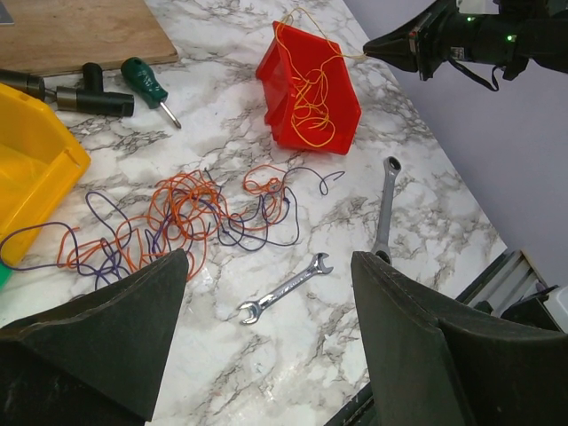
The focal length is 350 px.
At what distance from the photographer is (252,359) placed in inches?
14.24

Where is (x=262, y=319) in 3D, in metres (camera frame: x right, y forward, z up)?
(-0.027, 0.385, -0.114)

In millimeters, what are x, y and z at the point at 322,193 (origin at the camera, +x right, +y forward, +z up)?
(53, 509, 35)

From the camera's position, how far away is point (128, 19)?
455 millimetres

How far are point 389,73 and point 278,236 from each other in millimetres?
527

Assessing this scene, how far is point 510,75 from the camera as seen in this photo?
1.395ft

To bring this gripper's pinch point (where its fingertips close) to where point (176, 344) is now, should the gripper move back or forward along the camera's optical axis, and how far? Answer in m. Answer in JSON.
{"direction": "forward", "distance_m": 0.183}

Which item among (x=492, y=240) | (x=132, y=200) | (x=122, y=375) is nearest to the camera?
(x=122, y=375)

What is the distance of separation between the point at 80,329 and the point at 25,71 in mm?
412

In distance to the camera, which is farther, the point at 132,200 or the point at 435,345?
the point at 132,200

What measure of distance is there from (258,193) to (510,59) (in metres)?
0.344

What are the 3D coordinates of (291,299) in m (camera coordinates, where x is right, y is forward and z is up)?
(0.006, 0.413, -0.098)

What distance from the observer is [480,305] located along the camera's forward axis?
0.574 meters

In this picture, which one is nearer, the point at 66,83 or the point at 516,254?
the point at 66,83

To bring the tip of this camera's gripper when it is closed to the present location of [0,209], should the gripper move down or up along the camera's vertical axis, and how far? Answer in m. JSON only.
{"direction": "up", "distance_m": 0.025}

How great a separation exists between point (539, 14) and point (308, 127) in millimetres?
301

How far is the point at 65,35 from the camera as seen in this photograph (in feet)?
1.314

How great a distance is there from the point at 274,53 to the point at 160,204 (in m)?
0.280

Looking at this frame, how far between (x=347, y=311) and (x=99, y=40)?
0.456m

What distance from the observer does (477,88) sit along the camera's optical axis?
675 millimetres

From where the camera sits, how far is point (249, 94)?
1.721ft

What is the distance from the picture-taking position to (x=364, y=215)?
21.04 inches

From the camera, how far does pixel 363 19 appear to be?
812 millimetres

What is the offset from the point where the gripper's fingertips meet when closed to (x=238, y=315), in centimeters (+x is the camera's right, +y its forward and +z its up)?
(-4.5, 22.5, -8.7)

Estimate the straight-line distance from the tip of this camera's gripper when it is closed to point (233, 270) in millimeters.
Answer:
254

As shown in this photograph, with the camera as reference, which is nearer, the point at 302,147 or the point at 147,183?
the point at 147,183

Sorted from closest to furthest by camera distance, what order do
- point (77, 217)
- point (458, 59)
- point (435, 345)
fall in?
point (435, 345)
point (77, 217)
point (458, 59)
